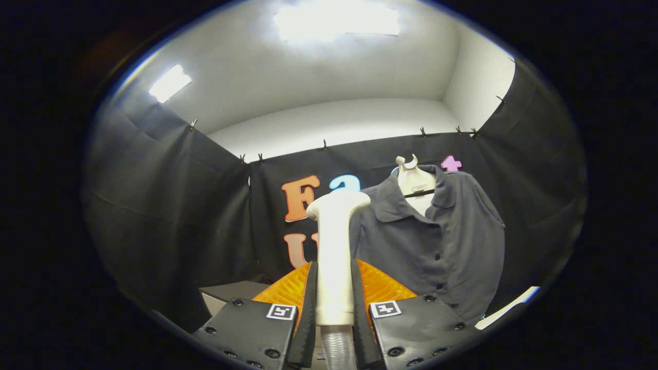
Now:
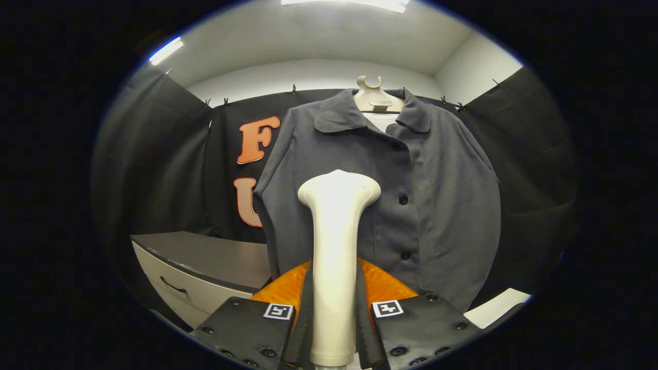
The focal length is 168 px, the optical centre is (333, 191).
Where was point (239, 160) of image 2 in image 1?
[287, 218]
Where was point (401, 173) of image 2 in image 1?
[436, 241]
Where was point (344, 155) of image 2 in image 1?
[400, 236]
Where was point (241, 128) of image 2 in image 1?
[283, 187]
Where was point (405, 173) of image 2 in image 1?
[439, 241]
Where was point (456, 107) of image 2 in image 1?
[471, 134]
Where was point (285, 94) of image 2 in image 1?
[318, 150]
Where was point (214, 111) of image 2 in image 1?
[250, 167]
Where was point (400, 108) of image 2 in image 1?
[433, 187]
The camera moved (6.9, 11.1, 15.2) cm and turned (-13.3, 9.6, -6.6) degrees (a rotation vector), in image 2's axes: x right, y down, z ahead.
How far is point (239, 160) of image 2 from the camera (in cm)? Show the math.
In image 1: (287, 218)
Lens distortion: too large to triangulate
Estimated depth ~ 88.7 cm
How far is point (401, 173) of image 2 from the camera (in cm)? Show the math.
In image 1: (436, 241)
Lens distortion: too large to triangulate
Estimated depth ~ 24.9 cm
